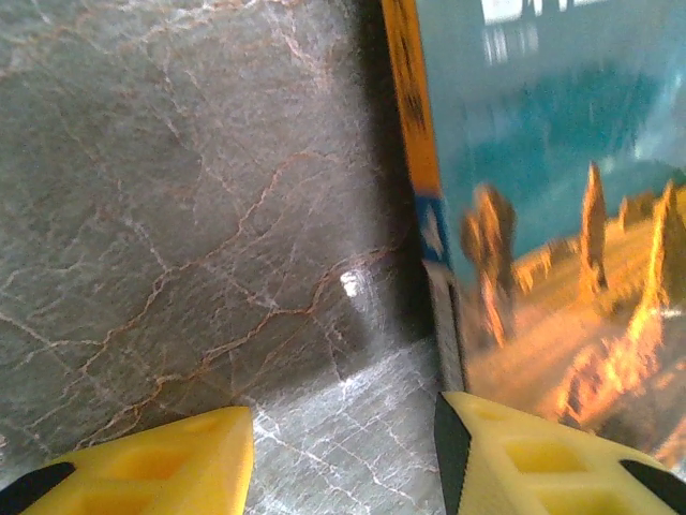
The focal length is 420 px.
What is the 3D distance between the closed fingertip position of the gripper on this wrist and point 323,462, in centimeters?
2.3

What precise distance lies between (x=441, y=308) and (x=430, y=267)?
10 mm

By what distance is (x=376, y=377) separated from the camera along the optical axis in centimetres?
10.8

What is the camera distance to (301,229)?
88 millimetres

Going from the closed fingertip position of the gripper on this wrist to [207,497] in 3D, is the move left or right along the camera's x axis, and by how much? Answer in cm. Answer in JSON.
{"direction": "left", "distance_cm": 2.1}

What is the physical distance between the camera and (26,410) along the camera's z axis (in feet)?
0.240

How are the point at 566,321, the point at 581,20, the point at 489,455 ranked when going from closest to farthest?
the point at 489,455
the point at 581,20
the point at 566,321

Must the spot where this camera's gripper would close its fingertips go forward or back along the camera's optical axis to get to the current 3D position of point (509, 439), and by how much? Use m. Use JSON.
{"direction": "back", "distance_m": 0.023}

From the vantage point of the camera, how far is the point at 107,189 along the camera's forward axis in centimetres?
7.0

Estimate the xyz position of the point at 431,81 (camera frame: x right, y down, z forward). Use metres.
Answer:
(0.017, -0.032, 0.075)

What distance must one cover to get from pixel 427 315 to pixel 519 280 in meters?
0.024

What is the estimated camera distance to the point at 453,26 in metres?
0.074

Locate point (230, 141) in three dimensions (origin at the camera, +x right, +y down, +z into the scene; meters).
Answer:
(-0.019, -0.021, 0.077)

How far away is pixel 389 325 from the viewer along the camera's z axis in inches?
4.14

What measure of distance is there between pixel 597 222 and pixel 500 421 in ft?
0.202

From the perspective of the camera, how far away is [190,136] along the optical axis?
7.3 cm

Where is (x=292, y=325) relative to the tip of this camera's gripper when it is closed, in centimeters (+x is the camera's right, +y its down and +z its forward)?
(-1.1, -2.0, -0.1)

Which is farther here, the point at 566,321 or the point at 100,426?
the point at 566,321

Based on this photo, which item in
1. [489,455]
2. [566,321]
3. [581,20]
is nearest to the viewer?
[489,455]

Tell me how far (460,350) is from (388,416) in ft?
0.101

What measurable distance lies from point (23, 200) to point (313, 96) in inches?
2.05

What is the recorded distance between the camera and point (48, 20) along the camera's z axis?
0.061 m

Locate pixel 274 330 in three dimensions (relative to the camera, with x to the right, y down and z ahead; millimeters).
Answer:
(-14, 16, 91)

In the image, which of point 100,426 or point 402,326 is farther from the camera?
point 402,326

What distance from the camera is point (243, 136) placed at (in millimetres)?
77

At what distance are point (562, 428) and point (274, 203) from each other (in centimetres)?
6.6
